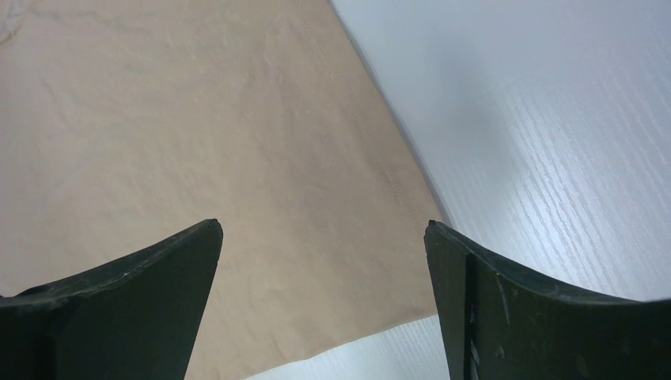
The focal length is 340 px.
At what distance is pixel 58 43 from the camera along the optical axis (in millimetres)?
361

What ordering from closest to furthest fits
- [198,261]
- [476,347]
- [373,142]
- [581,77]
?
1. [476,347]
2. [198,261]
3. [581,77]
4. [373,142]

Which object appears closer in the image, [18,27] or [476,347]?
[476,347]

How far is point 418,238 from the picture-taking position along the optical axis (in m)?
0.229

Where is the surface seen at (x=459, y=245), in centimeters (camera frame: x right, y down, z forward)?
(4.1, 1.8, 10.8)

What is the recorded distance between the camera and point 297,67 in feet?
0.819

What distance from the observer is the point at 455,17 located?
0.204 metres

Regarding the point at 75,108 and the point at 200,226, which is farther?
the point at 75,108

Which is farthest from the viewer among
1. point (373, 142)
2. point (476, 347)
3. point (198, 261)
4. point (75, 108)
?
point (75, 108)

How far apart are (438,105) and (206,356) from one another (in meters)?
0.305

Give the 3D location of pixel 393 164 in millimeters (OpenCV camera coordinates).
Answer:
(42, -16, 229)

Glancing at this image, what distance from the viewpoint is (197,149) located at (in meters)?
0.297

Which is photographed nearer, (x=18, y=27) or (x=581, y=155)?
(x=581, y=155)

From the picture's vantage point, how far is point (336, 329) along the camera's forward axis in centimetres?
26.2

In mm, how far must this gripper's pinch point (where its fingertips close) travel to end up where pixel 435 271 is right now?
52

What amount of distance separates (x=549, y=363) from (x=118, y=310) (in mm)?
94

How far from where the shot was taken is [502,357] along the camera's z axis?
0.257 feet

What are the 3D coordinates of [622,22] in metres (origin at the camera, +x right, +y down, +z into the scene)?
(0.150, -0.085, 0.173)

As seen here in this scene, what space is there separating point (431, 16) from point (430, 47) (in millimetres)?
18

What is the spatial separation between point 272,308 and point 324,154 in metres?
0.137

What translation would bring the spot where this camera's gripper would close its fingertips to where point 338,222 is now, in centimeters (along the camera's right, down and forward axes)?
(1.1, 0.7, 10.1)

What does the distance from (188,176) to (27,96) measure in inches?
10.48

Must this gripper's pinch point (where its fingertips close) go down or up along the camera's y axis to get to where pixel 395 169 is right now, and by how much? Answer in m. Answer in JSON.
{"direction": "up", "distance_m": 0.030}

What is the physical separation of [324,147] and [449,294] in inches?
6.10

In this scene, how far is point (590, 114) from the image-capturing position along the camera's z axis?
18.3 centimetres

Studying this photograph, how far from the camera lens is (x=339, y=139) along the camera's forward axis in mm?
243

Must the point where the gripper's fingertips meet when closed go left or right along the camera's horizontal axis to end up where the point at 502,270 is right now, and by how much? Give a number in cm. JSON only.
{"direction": "right", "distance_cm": 5.0}
